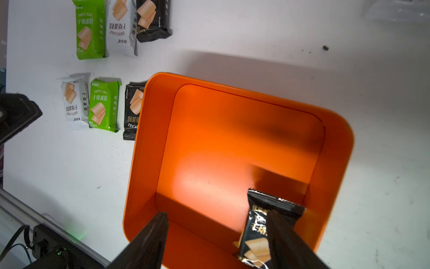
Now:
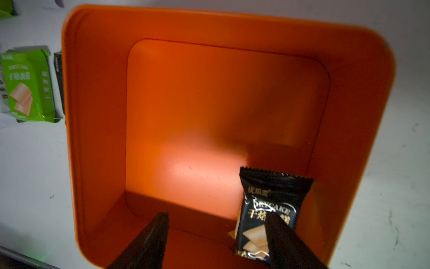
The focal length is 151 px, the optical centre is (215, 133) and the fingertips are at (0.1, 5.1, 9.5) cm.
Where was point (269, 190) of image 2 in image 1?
[268, 210]
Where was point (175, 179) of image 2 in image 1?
[196, 189]
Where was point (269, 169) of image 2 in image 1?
[270, 194]
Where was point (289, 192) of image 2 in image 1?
[285, 214]
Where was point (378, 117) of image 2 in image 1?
[346, 169]
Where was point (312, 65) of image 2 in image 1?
[313, 119]
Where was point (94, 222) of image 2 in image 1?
[134, 211]
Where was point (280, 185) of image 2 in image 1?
[278, 208]
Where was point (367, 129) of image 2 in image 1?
[340, 176]
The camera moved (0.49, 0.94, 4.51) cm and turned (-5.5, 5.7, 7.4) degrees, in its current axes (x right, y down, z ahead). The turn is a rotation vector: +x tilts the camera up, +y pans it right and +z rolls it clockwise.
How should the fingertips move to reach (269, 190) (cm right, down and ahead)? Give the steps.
Match in image 1: (268, 210)
Lens distortion: small
Without the rotation = (268, 210) rotated by (5.5, -5.7, -7.4) degrees = (258, 185)
Shift in x = 258 − 269 = -11 px
Pixels from centre = 258 − 215 = 43 px
Depth = (focal length × move right − pixels from centre × move ahead) ÷ shift = (151 × 0.49 − 43 × 4.51) ÷ (-11) = (73.99 − 193.93) ÷ (-11) = -119.94 ÷ (-11) = 10.9 cm
Right of the camera ≈ 3.9 cm
Down from the camera ≈ 3.8 cm
Offset = (right, down, depth) − fingertips = (3.9, 3.8, 10.9) − (0.1, 5.1, 9.5) = (3.8, -1.3, 1.4) cm
Between the fingers? no
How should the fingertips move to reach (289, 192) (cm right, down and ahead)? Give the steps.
Match in image 1: (285, 214)
Lens distortion: small
Without the rotation = (285, 214) rotated by (5.5, -5.7, -7.4) degrees = (273, 186)
Shift in x = 273 − 289 = -16 px
Pixels from centre = 273 − 215 = 58 px
Depth = (focal length × move right − pixels from centre × move ahead) ÷ shift = (151 × 0.49 − 58 × 4.51) ÷ (-16) = (73.99 − 261.58) ÷ (-16) = -187.59 ÷ (-16) = 11.7 cm
Right of the camera ≈ 5.8 cm
Down from the camera ≈ 4.3 cm
Offset = (right, down, depth) − fingertips = (5.8, 4.3, 11.7) − (0.1, 5.1, 9.5) = (5.7, -0.8, 2.2) cm
Between the fingers? no
